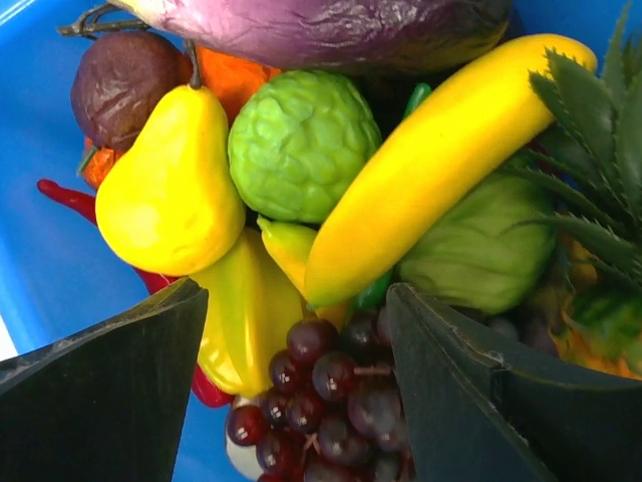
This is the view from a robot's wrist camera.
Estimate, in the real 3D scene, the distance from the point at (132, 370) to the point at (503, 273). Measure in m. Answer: About 0.154 metres.
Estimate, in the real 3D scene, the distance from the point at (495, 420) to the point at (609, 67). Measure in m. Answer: About 0.131 metres.
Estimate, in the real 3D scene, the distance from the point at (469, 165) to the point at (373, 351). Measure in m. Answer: About 0.085 metres.
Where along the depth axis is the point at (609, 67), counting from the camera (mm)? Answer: 145 millimetres.
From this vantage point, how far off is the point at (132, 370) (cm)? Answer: 8.6 centimetres, roughly.
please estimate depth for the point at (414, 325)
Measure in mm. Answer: The camera is 116 millimetres from the point at (414, 325).
